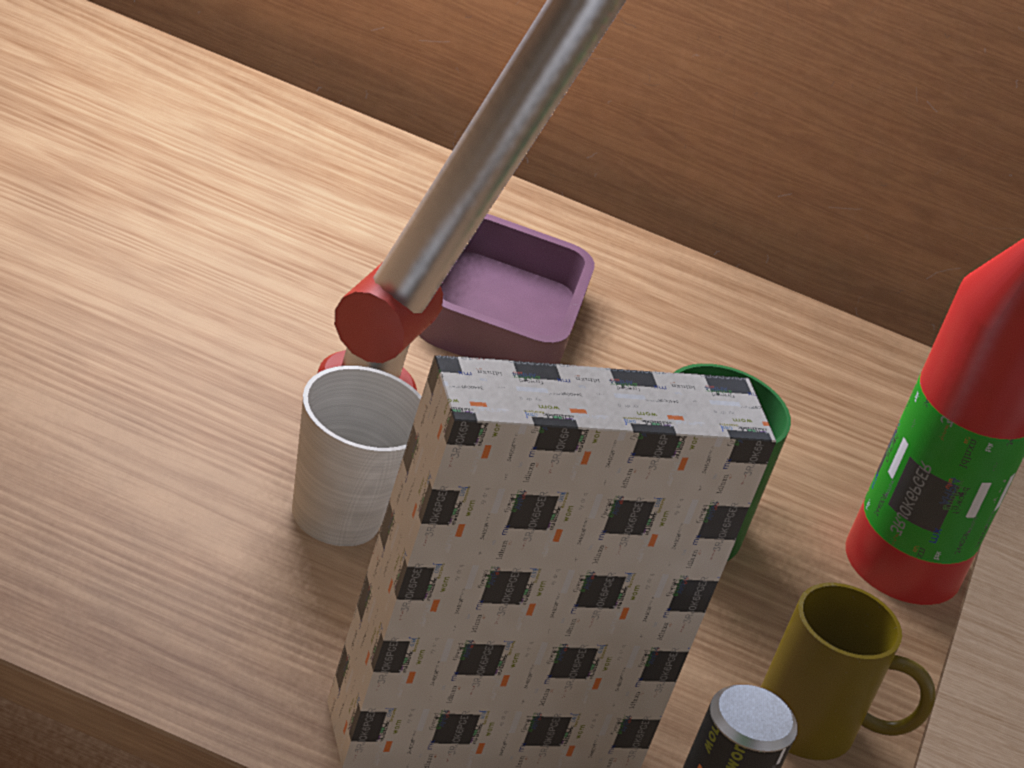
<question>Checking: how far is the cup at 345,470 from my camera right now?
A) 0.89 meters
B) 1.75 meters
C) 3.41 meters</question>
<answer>B</answer>
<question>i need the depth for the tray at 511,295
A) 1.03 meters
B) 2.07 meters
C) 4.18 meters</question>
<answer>B</answer>
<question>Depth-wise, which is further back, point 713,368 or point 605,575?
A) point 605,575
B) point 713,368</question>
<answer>B</answer>
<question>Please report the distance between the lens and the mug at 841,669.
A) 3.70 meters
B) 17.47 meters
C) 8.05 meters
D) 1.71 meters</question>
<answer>D</answer>
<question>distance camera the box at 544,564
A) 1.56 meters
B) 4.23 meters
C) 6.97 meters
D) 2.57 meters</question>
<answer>A</answer>
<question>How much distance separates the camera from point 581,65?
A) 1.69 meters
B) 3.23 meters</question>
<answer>A</answer>
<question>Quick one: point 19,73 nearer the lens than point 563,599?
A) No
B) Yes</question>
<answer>A</answer>
